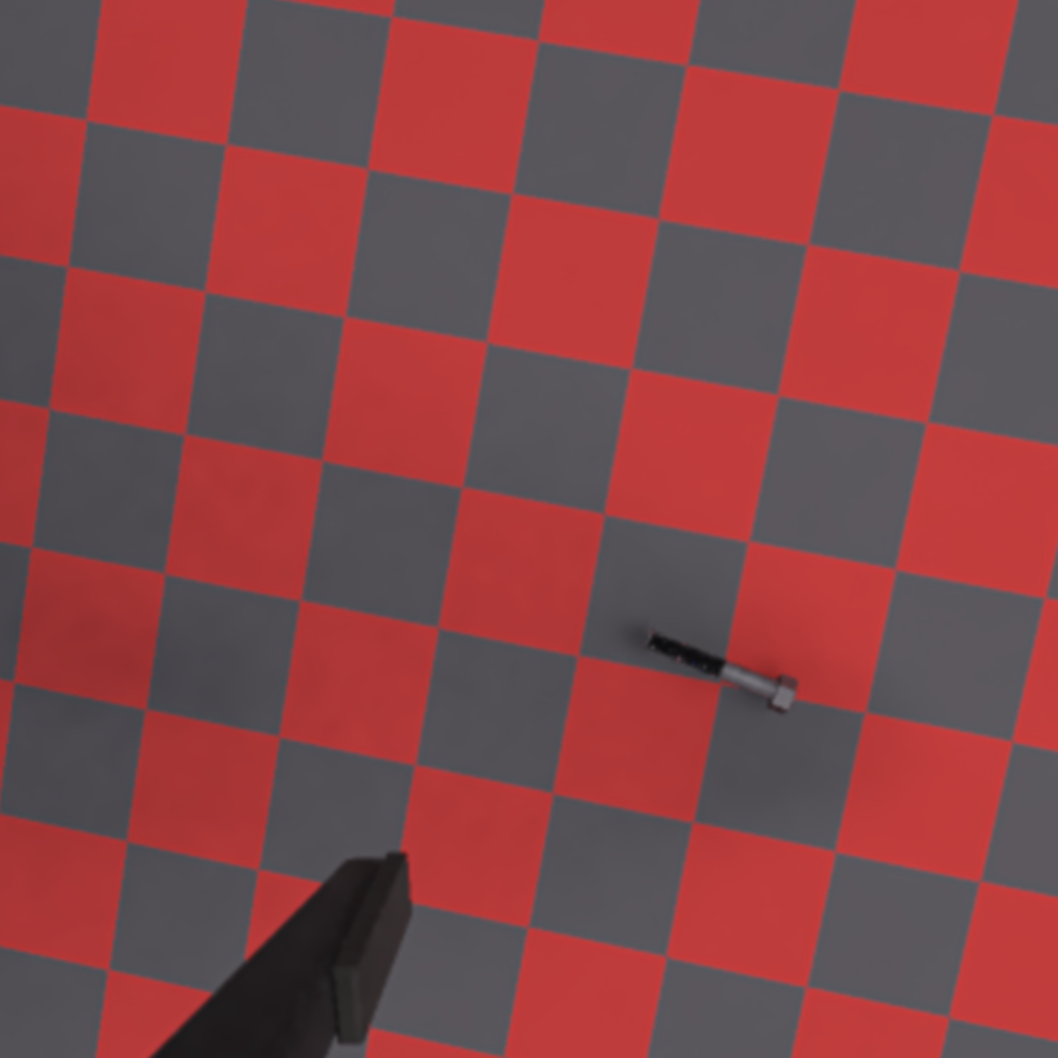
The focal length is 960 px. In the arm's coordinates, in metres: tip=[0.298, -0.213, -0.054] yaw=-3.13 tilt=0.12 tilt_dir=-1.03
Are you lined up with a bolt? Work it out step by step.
Bolt: pixel (730, 673)
Spot straight below the gripper: (735, 781)
Error right in the image ~ 0.000 m
Error up in the image ~ 0.017 m
Image right, in the arm's axes = (cos(yaw), sin(yaw)) = (cos(-3.13), sin(-3.13)) = (-1.000, -0.012)
Image up, in the arm's axes = (-sin(yaw), cos(yaw)) = (0.012, -1.000)
Move = error right * image right + error up * image up = 0.000 * (-1.000, -0.012) + 0.017 * (0.012, -1.000) = (0.000, -0.017) m
Goal = tip + move = (0.298, -0.213) + (0.000, -0.017) = (0.298, -0.230) m
Distance to move = sqrt(0.000**2 + (-0.017)**2) = 0.017 m
Lined up (within 0.02 m)? 0.017 < 0.02, so yes
